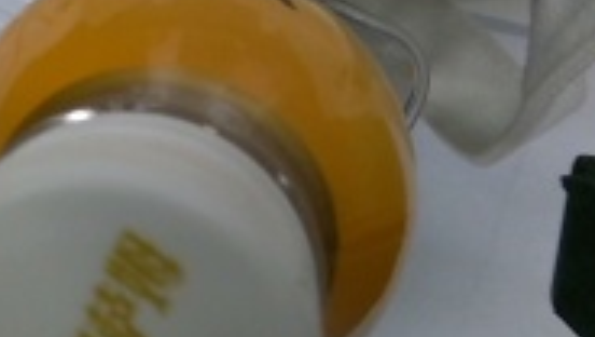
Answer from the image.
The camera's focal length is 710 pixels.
- camera range to point (x=509, y=247) (inches): 9
- camera range to point (x=519, y=202) (inches): 9
- camera range to point (x=480, y=254) (inches): 9
- camera range to point (x=480, y=192) (inches): 9
- camera range to point (x=535, y=257) (inches): 9
- camera range to point (x=554, y=183) (inches): 9
